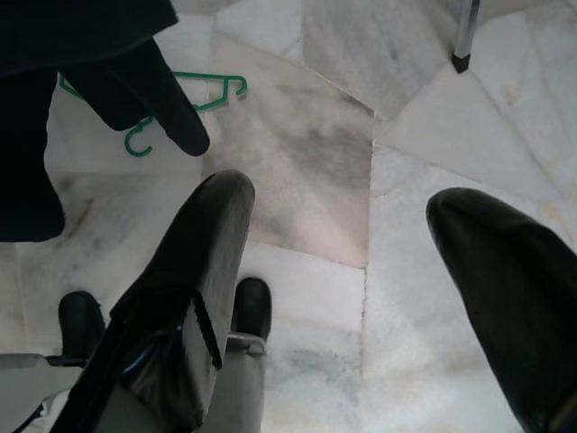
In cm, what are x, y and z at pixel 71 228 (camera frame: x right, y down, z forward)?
(-38.2, 2.7, 63.5)

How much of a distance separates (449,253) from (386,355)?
0.619 m

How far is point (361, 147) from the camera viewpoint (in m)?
0.669

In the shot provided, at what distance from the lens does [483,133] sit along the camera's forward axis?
0.683 metres

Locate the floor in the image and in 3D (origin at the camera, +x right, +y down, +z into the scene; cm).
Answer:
(306, 171), at (3.1, -7.4, 66.1)

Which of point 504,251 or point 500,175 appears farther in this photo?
point 500,175

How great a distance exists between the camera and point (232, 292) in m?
0.079

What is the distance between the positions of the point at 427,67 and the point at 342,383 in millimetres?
599

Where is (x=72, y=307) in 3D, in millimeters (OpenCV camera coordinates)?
(-360, 156, 601)

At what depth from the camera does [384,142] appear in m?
0.671

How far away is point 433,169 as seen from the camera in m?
0.672

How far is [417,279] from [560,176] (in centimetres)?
33.9

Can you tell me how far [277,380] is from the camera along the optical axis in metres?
0.630

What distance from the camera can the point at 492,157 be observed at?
2.235ft

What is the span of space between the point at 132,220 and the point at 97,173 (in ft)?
0.341

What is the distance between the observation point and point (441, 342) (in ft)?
2.166

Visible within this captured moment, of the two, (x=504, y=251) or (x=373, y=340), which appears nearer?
(x=504, y=251)

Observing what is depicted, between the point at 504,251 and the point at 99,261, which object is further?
the point at 99,261
